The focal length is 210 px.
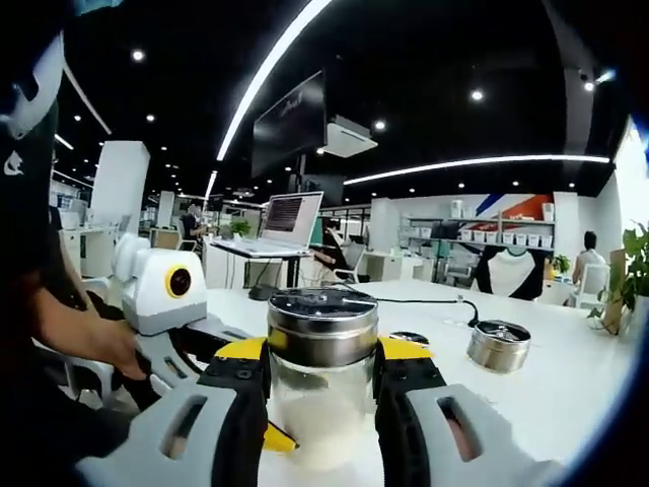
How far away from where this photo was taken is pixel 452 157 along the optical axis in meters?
3.488

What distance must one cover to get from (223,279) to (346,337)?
2111mm

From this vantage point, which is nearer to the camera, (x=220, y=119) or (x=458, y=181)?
(x=220, y=119)

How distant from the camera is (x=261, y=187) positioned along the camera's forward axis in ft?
18.203

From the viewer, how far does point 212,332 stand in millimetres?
154

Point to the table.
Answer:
(568,391)

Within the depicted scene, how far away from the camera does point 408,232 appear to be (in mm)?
5319

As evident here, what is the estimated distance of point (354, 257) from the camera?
2.641m

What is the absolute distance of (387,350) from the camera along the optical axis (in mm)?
85

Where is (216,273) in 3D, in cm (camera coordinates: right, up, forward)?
(-103.8, -29.5, 190.2)

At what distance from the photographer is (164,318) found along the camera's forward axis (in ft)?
0.401

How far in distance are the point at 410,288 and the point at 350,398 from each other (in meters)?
0.898

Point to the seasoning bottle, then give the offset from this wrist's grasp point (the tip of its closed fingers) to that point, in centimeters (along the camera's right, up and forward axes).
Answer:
(322,380), offset (-1.1, -0.3, -5.1)

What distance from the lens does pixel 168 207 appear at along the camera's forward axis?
5.188m

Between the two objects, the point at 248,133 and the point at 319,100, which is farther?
the point at 248,133

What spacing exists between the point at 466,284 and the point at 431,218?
1960mm

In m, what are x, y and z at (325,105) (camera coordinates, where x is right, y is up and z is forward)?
(0.008, 0.482, 0.637)

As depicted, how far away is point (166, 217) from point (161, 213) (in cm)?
22.4

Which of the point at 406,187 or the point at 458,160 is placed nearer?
the point at 458,160
